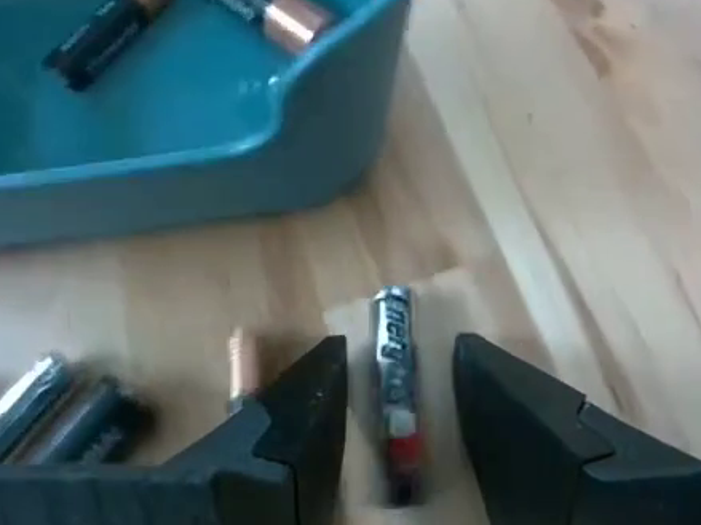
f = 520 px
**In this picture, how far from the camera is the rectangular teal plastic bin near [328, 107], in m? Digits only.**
0.086

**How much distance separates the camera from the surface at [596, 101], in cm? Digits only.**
13.1

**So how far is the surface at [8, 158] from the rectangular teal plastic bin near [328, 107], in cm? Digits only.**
10.0

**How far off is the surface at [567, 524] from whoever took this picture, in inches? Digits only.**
2.4

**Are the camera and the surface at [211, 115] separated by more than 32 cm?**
no

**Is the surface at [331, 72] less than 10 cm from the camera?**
yes

